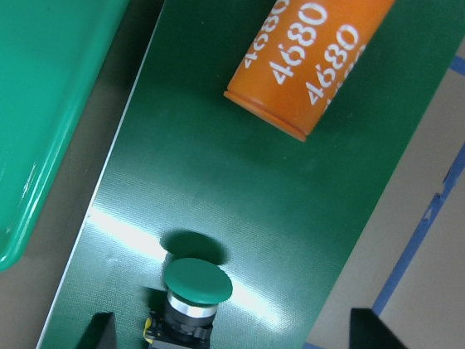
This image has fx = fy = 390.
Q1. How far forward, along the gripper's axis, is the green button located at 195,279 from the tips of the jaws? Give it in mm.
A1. 46 mm

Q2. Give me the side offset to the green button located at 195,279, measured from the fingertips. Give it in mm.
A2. left by 15 mm

